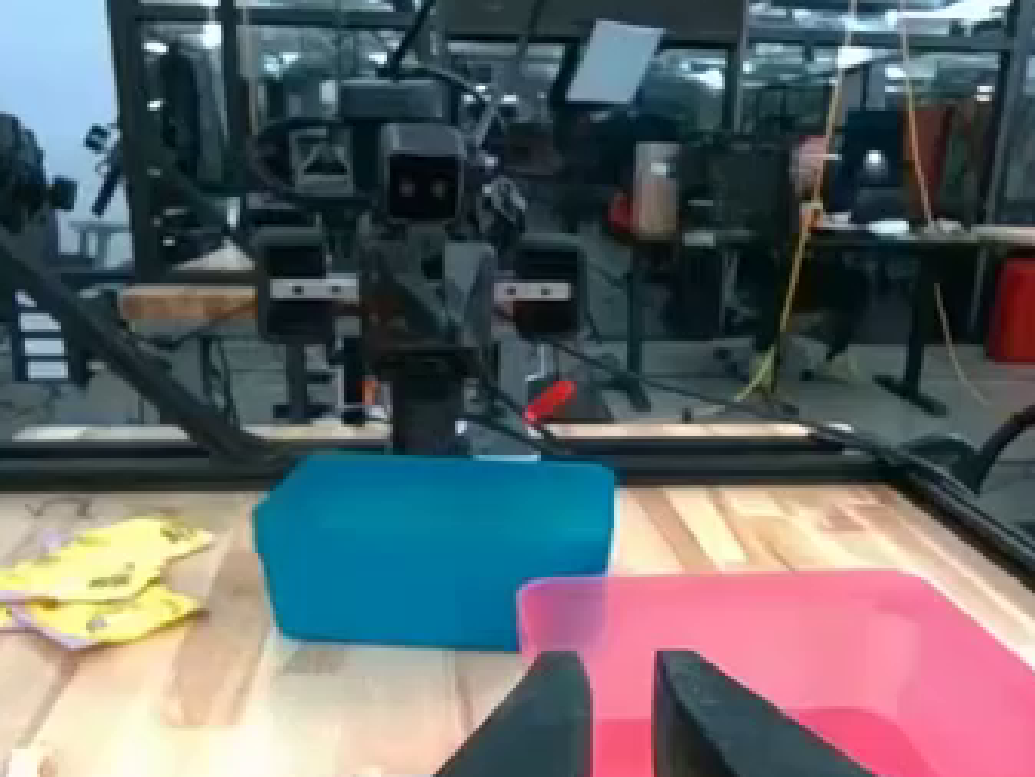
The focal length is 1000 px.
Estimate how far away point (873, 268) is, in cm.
440.0
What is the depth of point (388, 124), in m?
0.567
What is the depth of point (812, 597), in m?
0.453
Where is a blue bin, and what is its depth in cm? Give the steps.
Position in the image: (406, 542)
Edges: (255, 545), (607, 558)
Span in pixels = √((607 − 255)² + (558 − 545)²) = 352 px
Physical span ≈ 17.8 cm
Distance from the camera = focal length × physical span ÷ span in pixels = 1000 × 17.8 ÷ 352 = 50.6 cm
